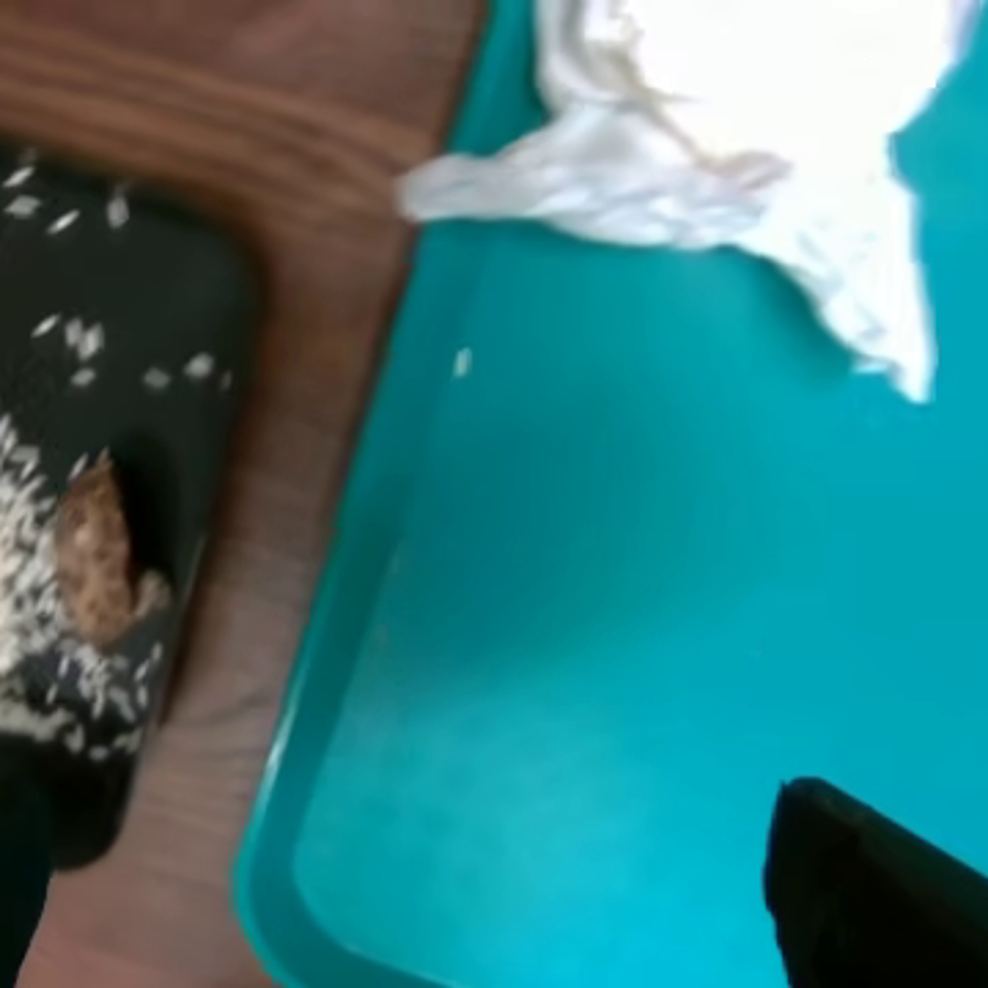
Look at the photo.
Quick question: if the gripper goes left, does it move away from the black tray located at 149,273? nope
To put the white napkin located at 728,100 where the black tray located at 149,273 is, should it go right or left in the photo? left
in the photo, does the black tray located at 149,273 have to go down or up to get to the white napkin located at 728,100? up
